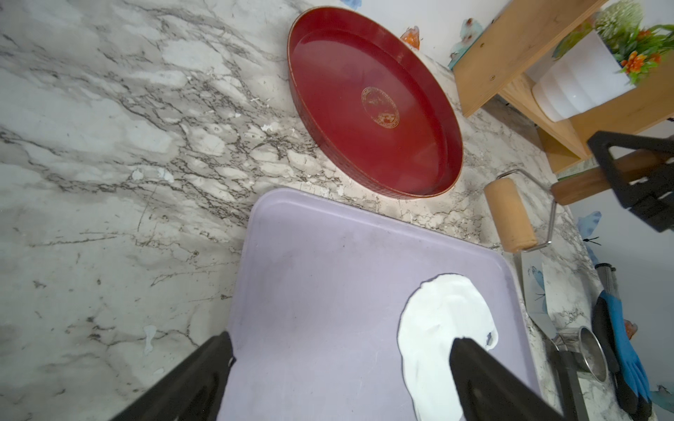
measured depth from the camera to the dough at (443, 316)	27.2 centimeters.
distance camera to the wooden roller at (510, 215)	31.1 centimeters.
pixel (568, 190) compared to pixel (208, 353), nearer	Pixel (208, 353).
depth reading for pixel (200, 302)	17.3 centimeters.
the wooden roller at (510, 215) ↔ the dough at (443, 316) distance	15.7 centimeters.
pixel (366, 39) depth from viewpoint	40.6 centimeters.
